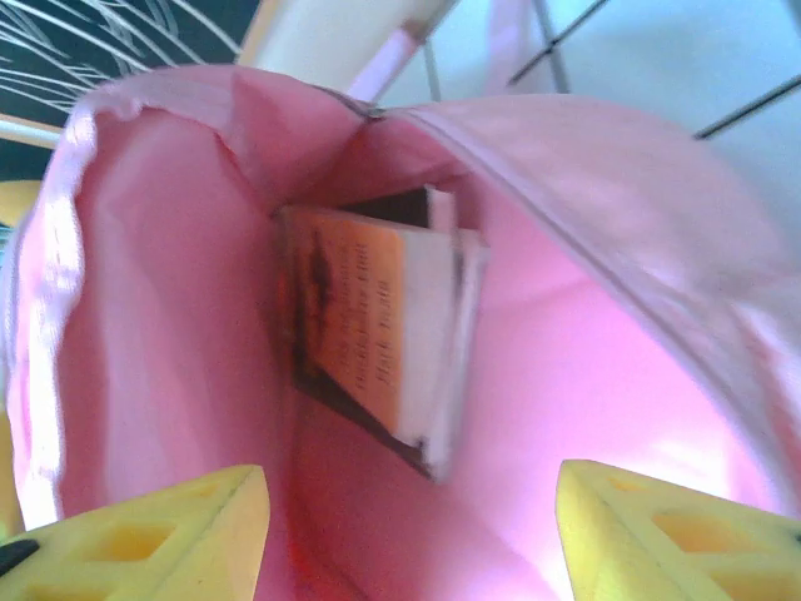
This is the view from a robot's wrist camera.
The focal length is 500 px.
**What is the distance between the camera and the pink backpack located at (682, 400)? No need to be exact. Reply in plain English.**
Its depth is about 20 cm.

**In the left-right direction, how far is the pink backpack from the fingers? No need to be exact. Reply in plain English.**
Roughly 11 cm to the right.

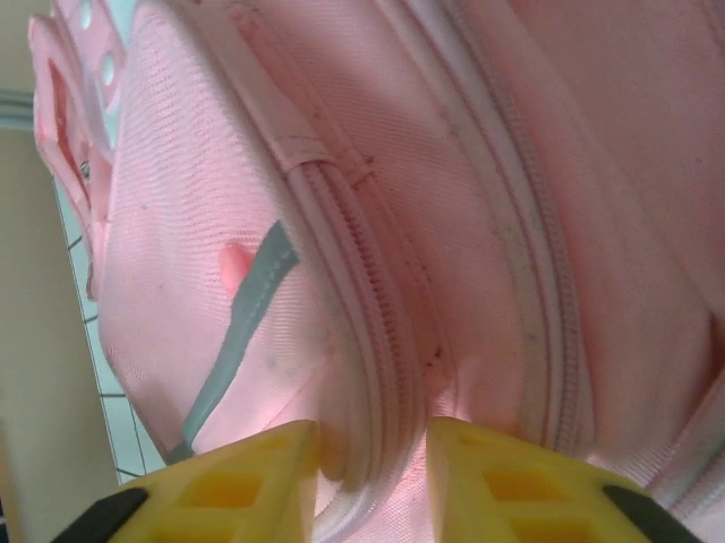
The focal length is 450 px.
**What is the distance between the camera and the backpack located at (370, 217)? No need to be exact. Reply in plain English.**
Its depth is about 9 cm.

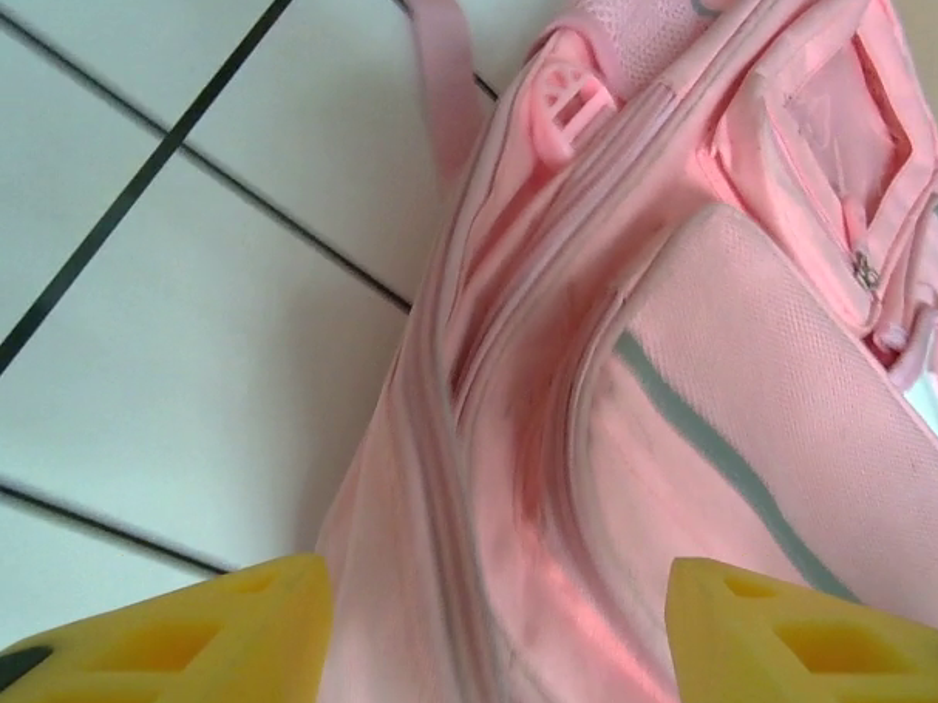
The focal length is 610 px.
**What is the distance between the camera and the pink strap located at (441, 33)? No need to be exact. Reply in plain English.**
Its depth is about 23 cm.

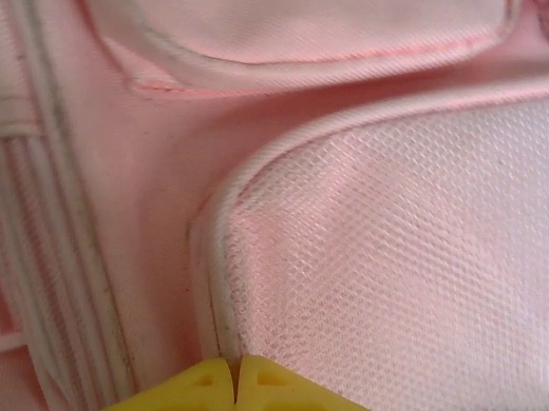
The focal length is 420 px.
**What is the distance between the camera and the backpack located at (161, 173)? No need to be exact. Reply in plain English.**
Its depth is about 10 cm.

